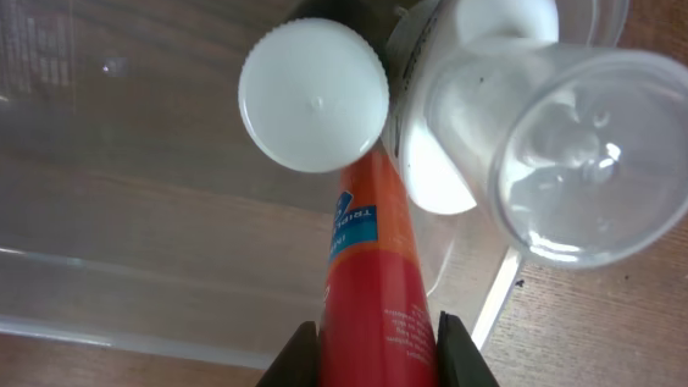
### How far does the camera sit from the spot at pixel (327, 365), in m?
0.072 m

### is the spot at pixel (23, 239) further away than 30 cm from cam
No

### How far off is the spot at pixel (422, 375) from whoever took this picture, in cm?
6.7 cm

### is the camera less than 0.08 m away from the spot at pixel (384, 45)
No

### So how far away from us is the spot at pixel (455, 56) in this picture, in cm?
8.7 cm

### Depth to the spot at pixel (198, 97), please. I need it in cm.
19.1 cm

